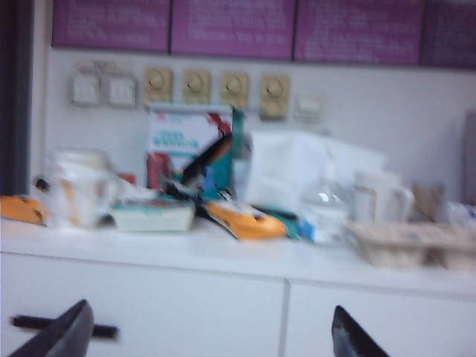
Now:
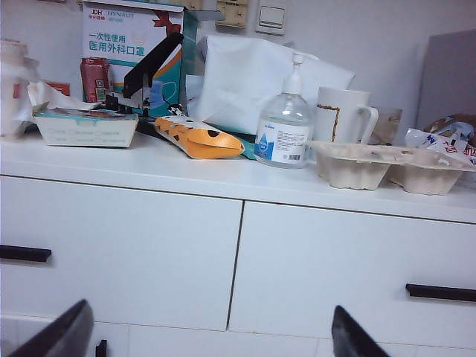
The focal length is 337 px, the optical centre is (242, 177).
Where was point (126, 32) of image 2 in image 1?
[184, 130]
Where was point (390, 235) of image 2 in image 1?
[436, 316]
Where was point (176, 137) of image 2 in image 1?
[226, 221]
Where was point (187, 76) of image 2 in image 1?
[235, 161]
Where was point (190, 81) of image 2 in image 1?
[237, 166]
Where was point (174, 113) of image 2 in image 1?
[224, 198]
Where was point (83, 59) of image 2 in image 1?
[149, 155]
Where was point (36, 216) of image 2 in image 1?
[108, 296]
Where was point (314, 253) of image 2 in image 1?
hidden
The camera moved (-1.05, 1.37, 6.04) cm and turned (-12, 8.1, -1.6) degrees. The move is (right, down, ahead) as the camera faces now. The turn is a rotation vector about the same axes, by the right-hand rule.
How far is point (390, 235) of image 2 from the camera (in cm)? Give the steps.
In image 1: (436, 316)
Lens distortion: small
With the camera's turn undone = (436, 316) rotated by (12, -8.1, 1.6) degrees = (365, 237)
Parallax in x = 365 - 390 = -25 px
Pixels from centre = 365 - 242 = 123 px
Depth = (focal length * move right - pixels from centre * move ahead) / parallax = (337 * (-1.05) - 123 * 6.04) / (-25) = (-353.85 - 742.92) / (-25) = -1096.77 / (-25) = 43.9 cm
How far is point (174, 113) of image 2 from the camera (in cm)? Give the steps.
In image 1: (224, 198)
Lens distortion: small
With the camera's turn undone = (224, 198) rotated by (12, -8.1, 1.6) degrees = (175, 125)
Parallax in y = 125 - 113 = 12 px
Pixels from centre = 125 - 177 = -52 px
Depth = (focal length * move down - pixels from centre * move ahead) / parallax = (337 * 1.37 - (-52) * 6.04) / 12 = (461.69 - (-314.08)) / 12 = 775.77 / 12 = 64.6 cm
